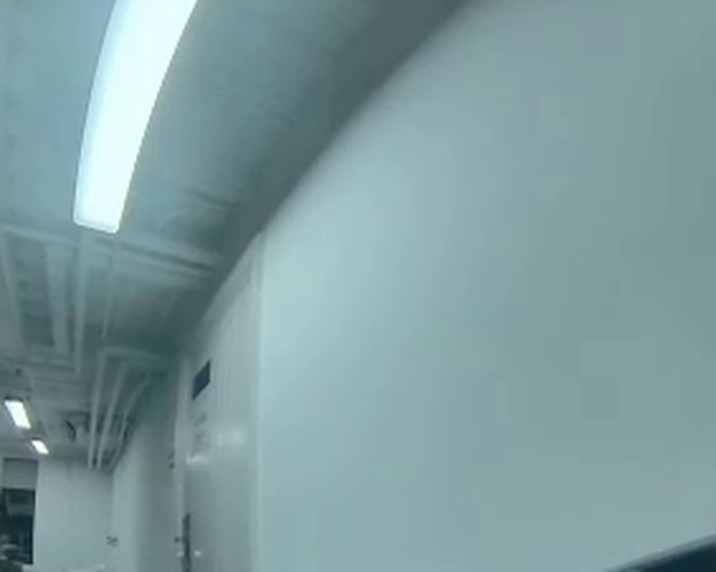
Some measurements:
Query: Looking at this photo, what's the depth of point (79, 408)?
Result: 2.875 meters.
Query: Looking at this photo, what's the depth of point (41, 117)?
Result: 1.191 meters.
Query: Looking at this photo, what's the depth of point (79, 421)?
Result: 2.926 meters.
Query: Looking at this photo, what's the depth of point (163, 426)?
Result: 2.114 meters.
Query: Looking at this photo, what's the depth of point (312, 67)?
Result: 1.288 meters.
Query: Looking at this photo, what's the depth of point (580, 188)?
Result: 0.489 meters.
